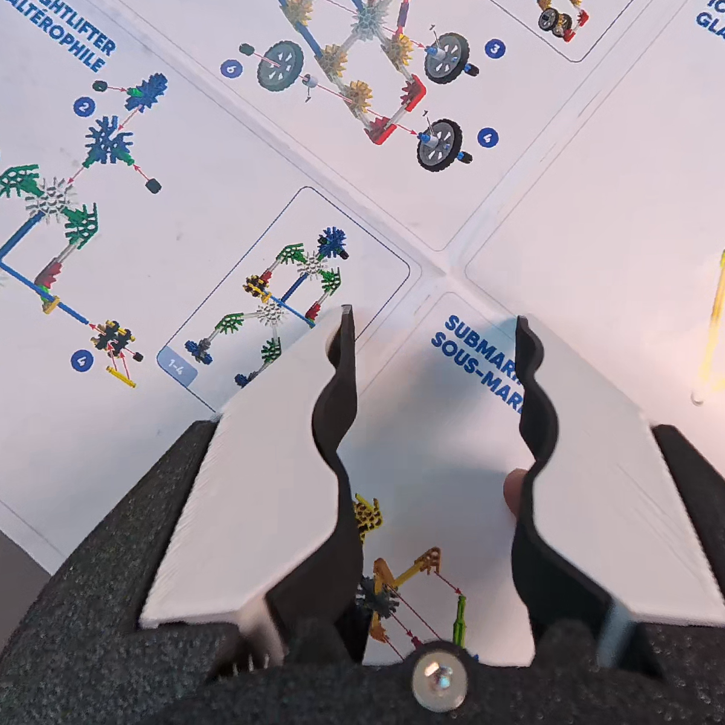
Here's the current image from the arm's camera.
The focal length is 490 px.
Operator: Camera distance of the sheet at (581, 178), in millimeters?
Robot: around 151 mm
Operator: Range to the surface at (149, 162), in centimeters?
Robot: around 17.2 cm
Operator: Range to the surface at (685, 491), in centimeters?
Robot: around 7.2 cm
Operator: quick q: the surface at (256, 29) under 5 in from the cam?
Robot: nope
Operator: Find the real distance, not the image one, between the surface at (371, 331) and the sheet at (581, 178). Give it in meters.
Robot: around 0.085 m
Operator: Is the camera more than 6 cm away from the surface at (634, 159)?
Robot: yep
